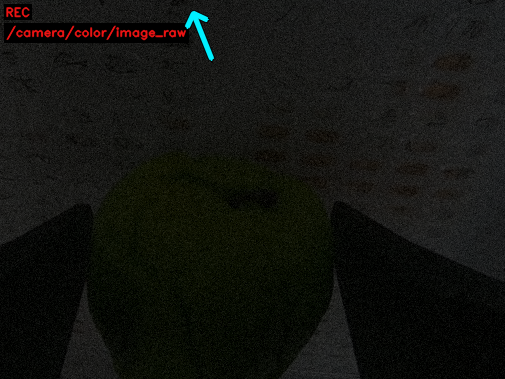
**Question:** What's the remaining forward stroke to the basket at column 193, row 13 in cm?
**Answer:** ~3 cm

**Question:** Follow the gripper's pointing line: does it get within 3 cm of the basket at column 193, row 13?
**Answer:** nope

